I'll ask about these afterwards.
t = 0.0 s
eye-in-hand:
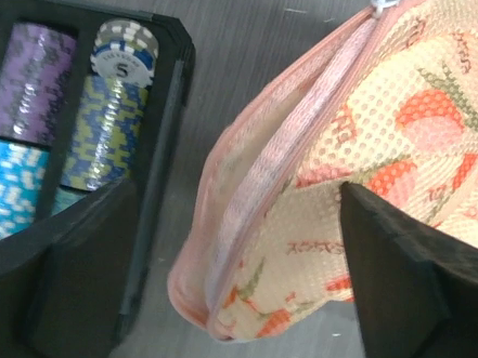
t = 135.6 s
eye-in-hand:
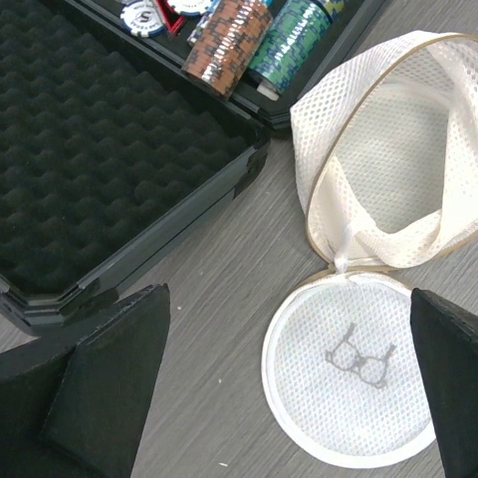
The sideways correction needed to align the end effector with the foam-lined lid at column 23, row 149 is 18 cm to the left.
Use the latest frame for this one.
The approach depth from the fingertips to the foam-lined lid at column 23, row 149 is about 15 cm.
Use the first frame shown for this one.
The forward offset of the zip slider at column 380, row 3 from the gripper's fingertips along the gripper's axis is 3 cm.
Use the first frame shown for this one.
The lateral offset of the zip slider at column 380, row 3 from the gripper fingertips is 4 cm to the right.
